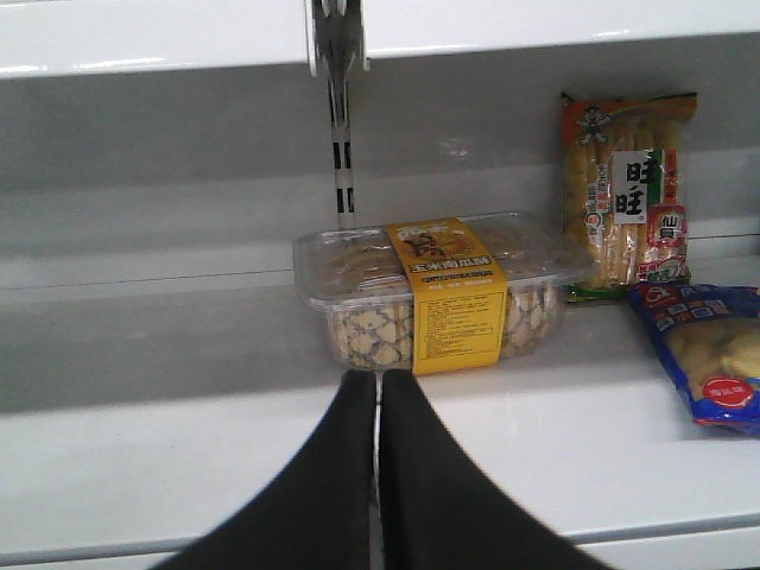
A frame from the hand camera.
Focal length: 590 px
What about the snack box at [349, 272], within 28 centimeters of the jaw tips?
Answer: No
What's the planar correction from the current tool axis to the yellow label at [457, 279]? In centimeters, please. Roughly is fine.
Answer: 6 to the right, 10 down
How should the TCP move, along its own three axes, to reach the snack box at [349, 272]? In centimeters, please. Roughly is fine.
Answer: 2 to the left, 11 down, 35 forward
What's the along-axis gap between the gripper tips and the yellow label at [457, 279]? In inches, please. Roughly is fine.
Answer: 12
